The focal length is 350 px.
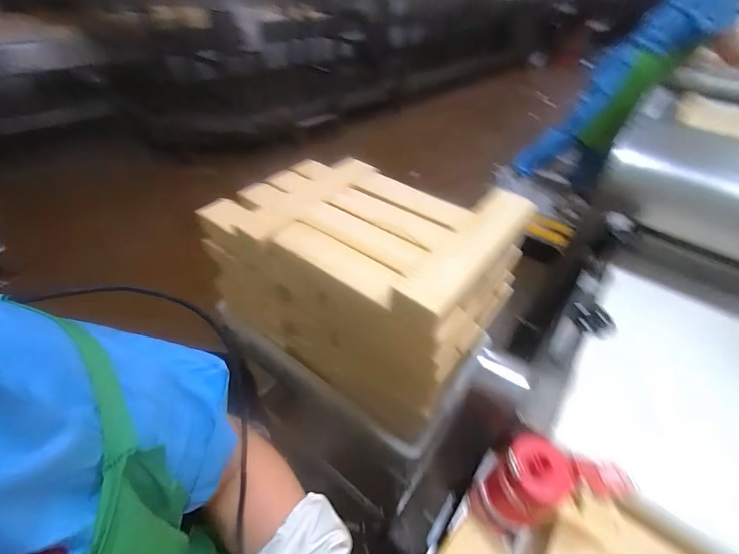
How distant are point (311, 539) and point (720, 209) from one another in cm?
89.7

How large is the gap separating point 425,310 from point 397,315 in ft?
0.190

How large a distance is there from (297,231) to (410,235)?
210 millimetres

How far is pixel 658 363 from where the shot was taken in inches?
26.80

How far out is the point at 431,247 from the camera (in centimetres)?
61.5

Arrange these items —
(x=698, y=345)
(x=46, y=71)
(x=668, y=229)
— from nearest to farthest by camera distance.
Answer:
(x=698, y=345)
(x=668, y=229)
(x=46, y=71)

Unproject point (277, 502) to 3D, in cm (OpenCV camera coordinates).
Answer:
(-9.1, 22.4, 34.4)

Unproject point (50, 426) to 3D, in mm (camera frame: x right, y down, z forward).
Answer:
(-150, 70, 163)

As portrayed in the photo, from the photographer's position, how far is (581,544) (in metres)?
0.465

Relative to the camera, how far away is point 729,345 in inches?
25.67

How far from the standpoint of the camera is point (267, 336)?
2.900ft

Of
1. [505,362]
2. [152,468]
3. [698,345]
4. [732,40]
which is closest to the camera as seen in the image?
[152,468]

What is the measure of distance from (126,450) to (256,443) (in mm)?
180

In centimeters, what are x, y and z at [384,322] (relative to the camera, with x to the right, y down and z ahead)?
(2.3, 7.2, 54.0)

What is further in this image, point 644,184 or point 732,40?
point 732,40

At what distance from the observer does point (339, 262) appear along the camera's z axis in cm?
59.2

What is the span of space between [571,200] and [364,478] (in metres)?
1.910

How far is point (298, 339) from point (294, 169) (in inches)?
17.48

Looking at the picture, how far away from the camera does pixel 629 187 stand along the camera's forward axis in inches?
29.01

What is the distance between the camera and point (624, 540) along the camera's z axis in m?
0.471

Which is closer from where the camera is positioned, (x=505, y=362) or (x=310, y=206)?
(x=505, y=362)

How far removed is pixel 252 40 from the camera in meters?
2.349

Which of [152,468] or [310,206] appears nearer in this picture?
[152,468]
